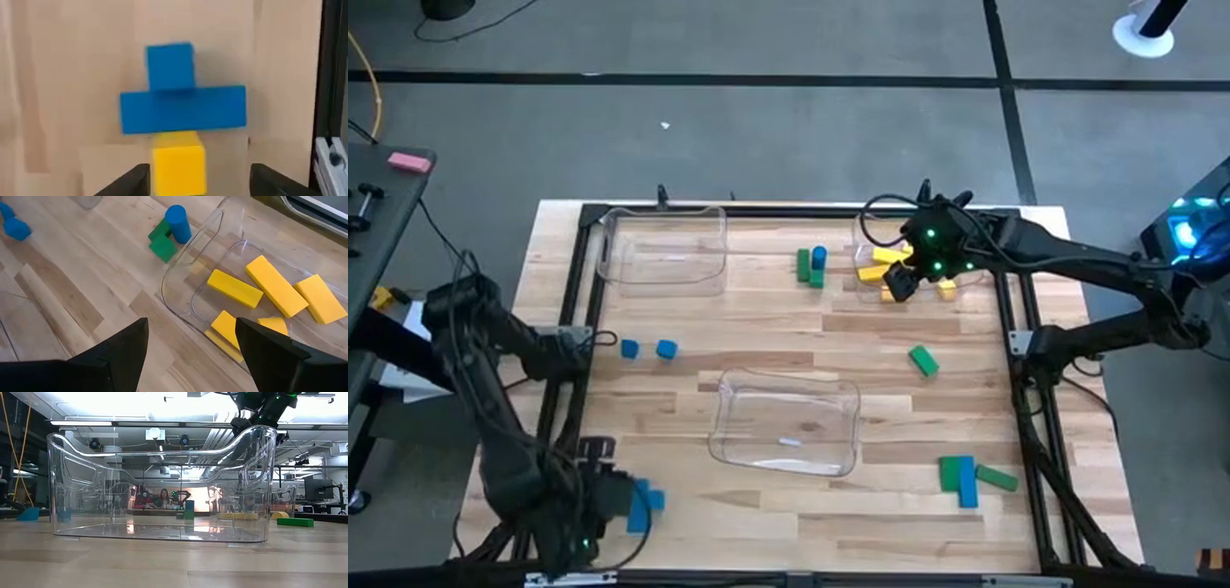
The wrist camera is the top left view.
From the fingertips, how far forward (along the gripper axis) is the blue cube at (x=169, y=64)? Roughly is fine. about 9 centimetres
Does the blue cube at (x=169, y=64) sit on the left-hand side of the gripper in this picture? yes
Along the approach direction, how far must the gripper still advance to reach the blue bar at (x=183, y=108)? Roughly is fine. about 9 centimetres
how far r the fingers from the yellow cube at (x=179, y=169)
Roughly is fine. about 4 centimetres
